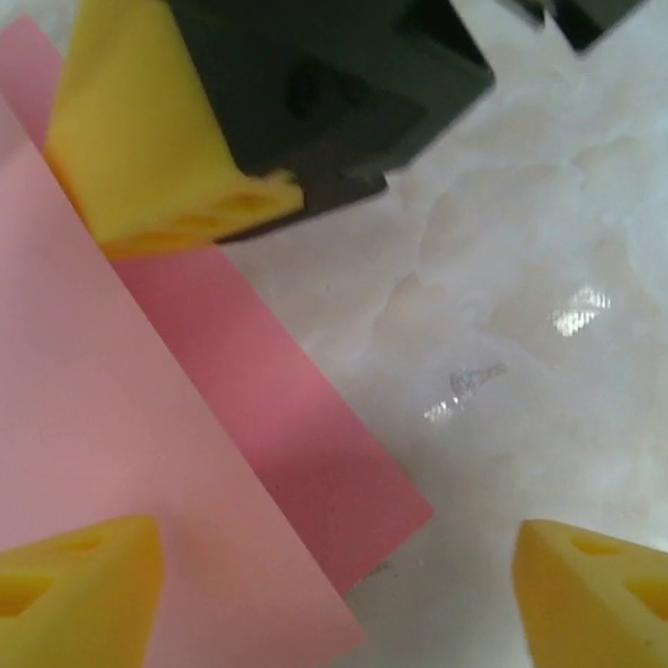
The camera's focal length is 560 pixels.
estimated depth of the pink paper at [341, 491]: 13.3 cm
